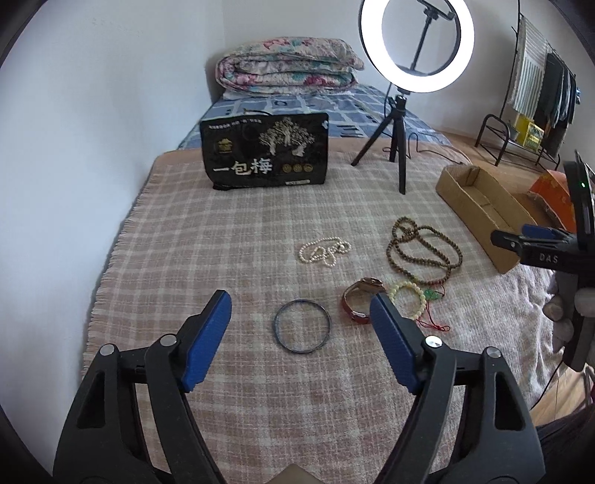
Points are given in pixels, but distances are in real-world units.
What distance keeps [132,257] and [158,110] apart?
442 mm

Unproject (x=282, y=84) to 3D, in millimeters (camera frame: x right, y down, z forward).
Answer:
(-77, -741, 960)

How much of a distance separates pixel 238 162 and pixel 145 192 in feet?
0.799

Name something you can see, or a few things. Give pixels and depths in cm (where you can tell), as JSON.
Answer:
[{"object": "white pearl strand", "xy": [324, 251]}, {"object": "pink plaid blanket", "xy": [238, 238], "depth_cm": 35.3}, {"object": "long brown bead necklace", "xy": [424, 250]}, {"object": "red-strap watch", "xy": [359, 303], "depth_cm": 28.0}, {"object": "black printed bag", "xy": [265, 151], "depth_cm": 39.9}, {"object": "dark blue bangle", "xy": [302, 330]}]

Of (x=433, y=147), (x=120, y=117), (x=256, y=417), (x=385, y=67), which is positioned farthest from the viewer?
(x=433, y=147)

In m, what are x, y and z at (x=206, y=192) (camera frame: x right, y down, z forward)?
(-0.186, -0.086, 0.433)

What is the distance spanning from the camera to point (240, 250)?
33.8 cm

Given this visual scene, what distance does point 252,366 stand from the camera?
0.227m

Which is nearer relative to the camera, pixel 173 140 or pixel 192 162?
pixel 192 162

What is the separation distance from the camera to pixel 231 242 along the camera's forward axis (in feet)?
1.139

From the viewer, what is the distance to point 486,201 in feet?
1.395

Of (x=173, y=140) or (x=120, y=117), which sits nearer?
(x=120, y=117)

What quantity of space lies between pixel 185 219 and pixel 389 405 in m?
0.423

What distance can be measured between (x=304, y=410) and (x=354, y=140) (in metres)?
0.621

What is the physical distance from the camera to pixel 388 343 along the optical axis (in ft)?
0.275

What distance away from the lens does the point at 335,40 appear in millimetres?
820

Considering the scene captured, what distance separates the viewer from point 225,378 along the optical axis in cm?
21.6

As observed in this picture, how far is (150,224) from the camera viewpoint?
37.2cm
